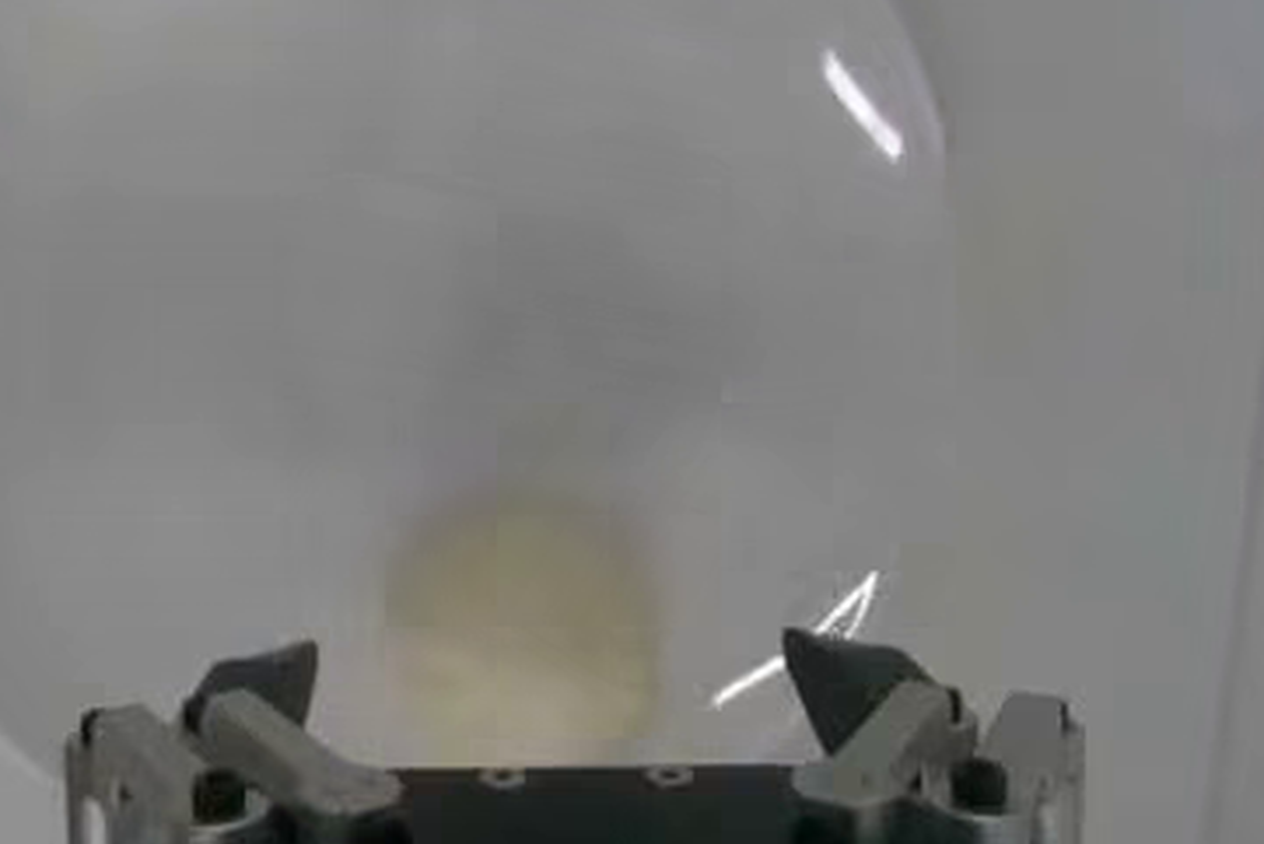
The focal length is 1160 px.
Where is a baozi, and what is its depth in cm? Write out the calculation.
Position in the image: (523, 618)
Edge pixels: (394, 637), (657, 625)
Size in pixels = sqrt((657 - 394)^2 + (637 - 625)^2) = 263 px
Real size: about 7.9 cm
Distance from the camera = focal length * real size / size in pixels = 1160 * 7.9 / 263 = 34.8 cm
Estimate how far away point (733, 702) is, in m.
0.357
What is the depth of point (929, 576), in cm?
38.1
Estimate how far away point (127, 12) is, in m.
0.287
